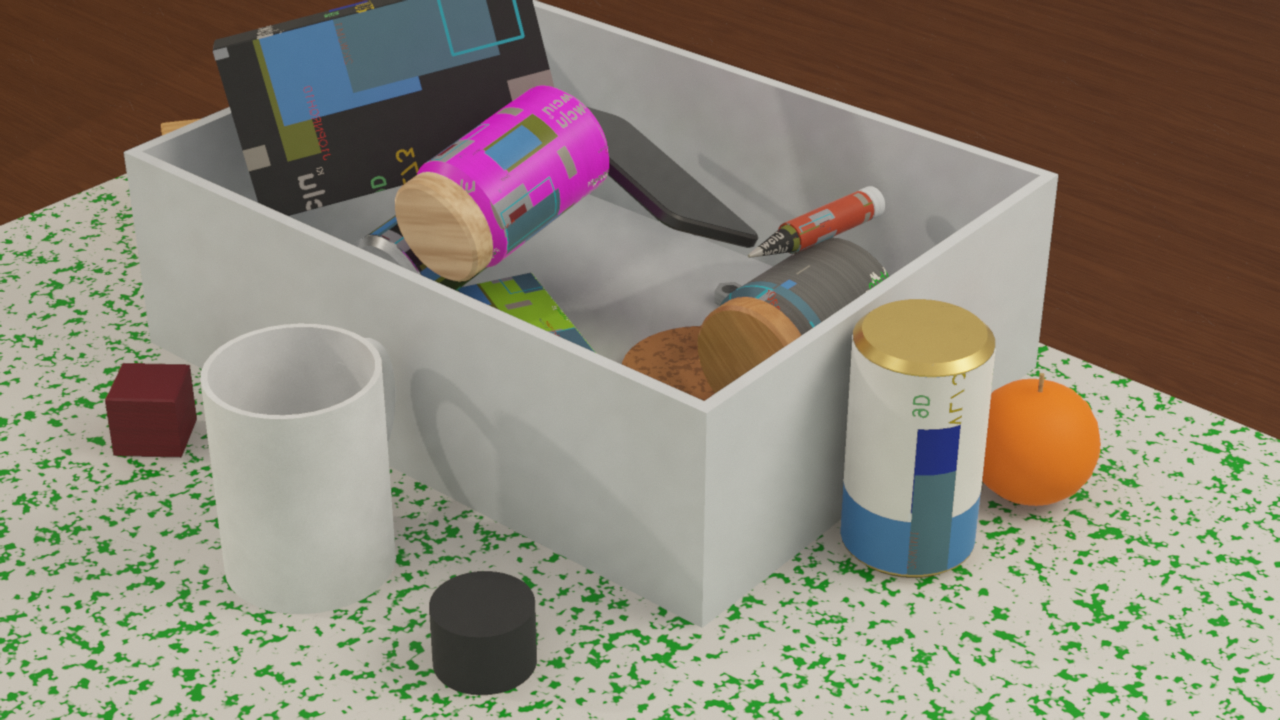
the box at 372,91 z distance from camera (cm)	114.8
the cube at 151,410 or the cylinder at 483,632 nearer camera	cylinder
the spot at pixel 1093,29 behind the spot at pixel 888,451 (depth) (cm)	216.2
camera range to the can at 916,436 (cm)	98.3
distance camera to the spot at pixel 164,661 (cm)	97.7
